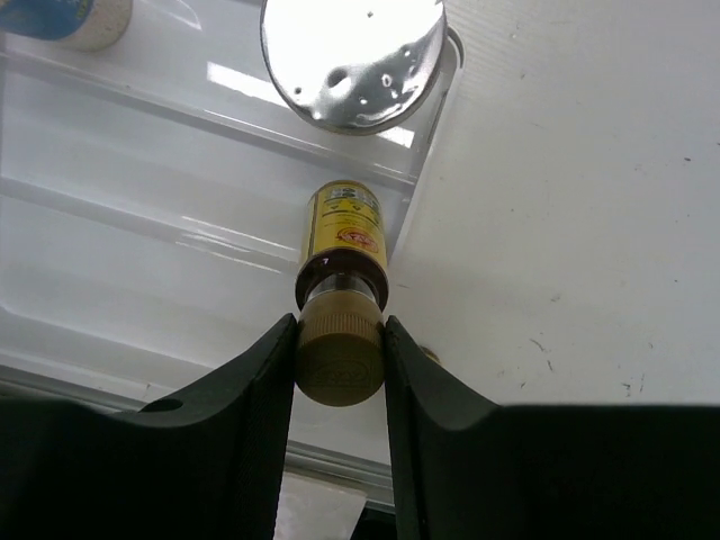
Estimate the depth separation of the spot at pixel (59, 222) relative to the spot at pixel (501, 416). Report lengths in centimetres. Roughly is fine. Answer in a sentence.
The gap is 26 cm.
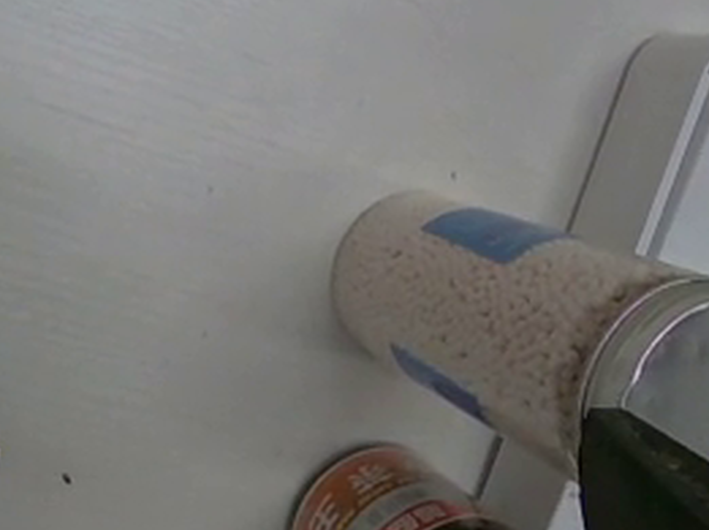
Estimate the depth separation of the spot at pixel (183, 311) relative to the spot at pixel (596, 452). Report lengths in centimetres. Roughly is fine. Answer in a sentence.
The gap is 20 cm.
